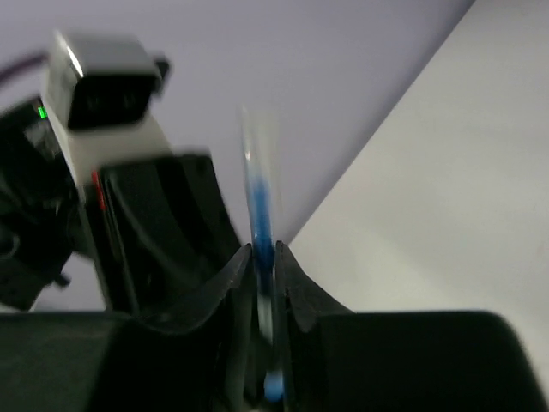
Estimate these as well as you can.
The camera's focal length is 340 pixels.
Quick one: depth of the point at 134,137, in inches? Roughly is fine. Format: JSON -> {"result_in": 7}
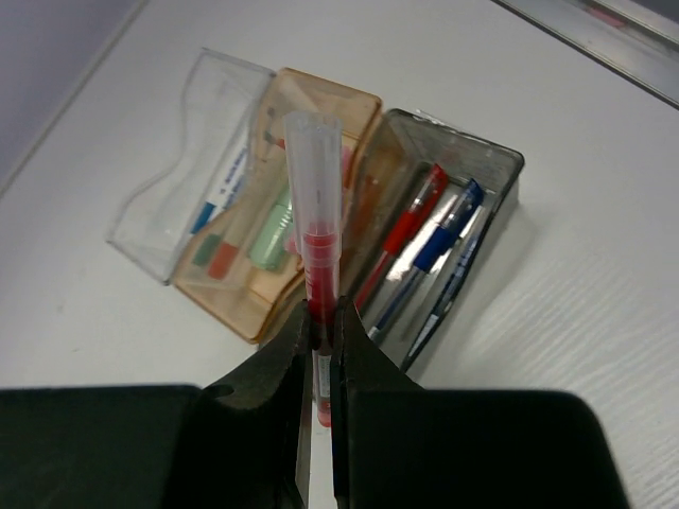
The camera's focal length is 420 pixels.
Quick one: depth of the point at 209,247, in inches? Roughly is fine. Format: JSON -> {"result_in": 12}
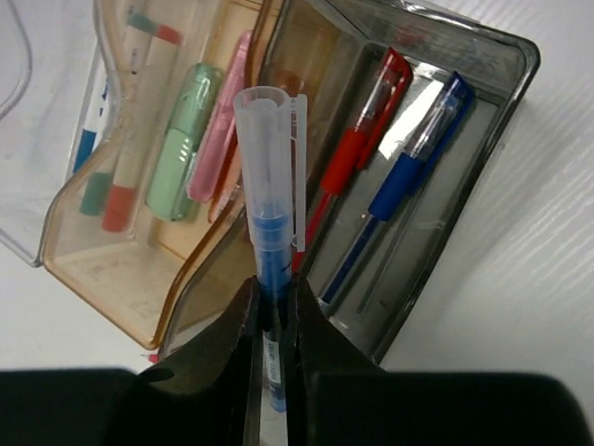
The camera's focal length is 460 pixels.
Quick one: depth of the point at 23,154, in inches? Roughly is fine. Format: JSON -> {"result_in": 13}
